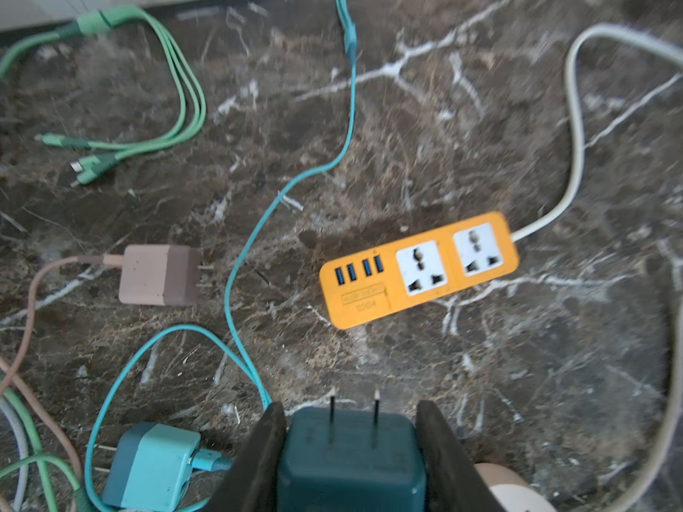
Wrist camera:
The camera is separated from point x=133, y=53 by 263 mm.
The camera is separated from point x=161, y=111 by 256 mm.
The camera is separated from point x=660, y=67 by 309 mm.
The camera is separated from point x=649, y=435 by 246 mm.
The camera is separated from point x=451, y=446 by 71 mm.
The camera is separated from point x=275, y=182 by 255 mm.
